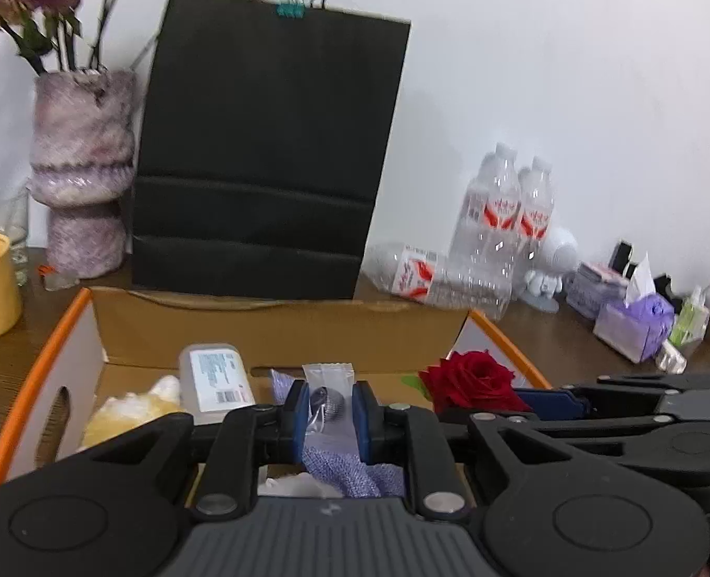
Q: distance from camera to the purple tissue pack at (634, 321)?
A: ~460 millimetres
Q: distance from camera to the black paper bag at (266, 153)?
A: ~365 millimetres
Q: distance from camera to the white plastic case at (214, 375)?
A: ~205 millimetres
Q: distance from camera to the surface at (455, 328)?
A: ~352 millimetres
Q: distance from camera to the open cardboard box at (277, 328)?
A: ~298 millimetres
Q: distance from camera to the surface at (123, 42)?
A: ~352 millimetres
